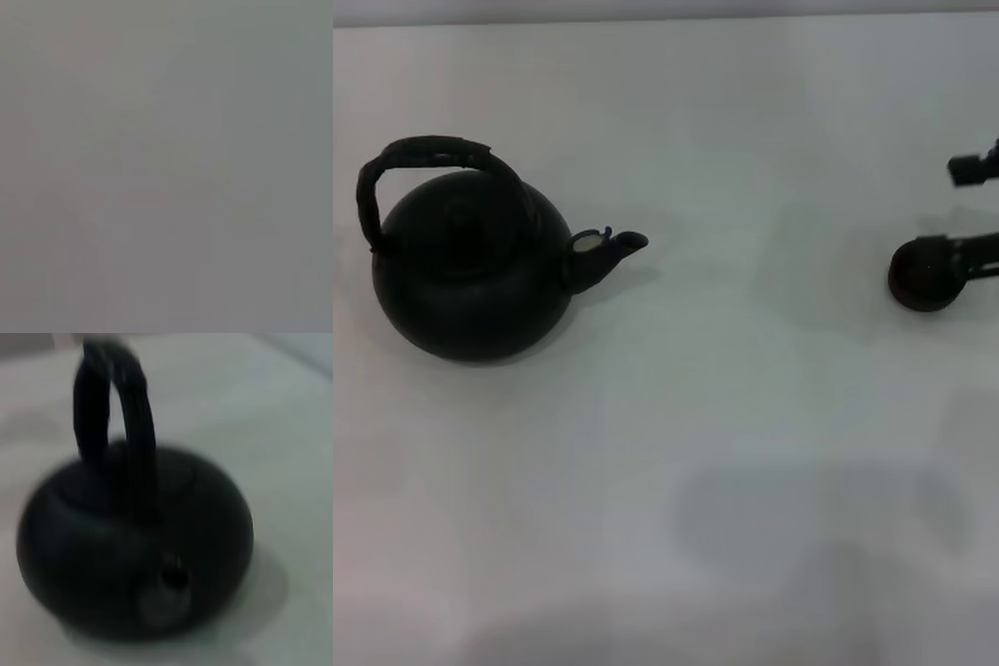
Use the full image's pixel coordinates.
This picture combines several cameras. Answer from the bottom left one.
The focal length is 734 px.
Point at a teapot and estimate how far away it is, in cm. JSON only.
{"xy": [135, 548], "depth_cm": 35.4}
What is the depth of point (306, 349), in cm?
69.7
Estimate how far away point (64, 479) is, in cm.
38.6
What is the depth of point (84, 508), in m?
0.366
